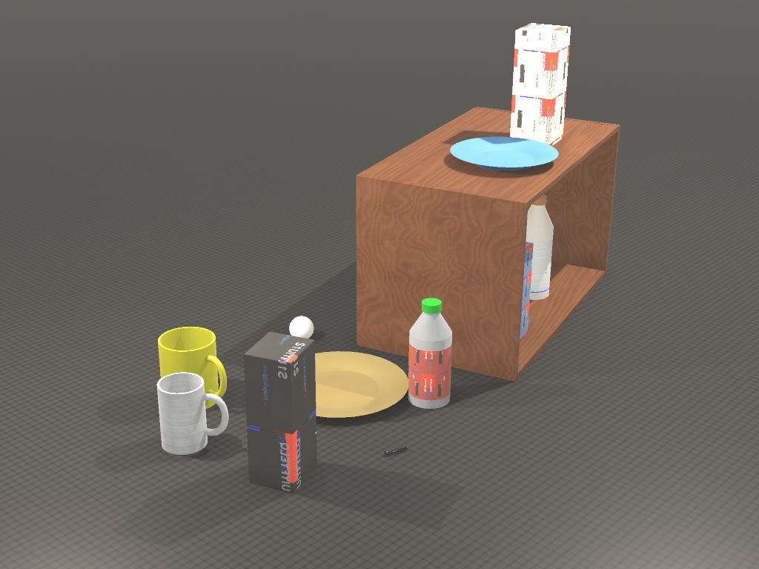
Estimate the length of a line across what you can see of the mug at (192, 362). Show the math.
Real size ≈ 9.3 cm
Edge pixels: (160, 365), (219, 360)
Apparent size = √((219 - 160)² + (365 - 360)²) = 59 px
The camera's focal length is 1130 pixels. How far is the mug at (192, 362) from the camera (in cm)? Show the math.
Distance from the camera = focal length × real size / apparent size = 1130 × 9.3 / 59 = 178.1 cm
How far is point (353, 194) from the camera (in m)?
2.713
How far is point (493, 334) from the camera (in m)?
1.826
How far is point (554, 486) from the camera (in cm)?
155.7
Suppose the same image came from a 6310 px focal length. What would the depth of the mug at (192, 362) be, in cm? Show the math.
Distance from the camera = focal length × real size / apparent size = 6310 × 9.3 / 59 = 994.6 cm
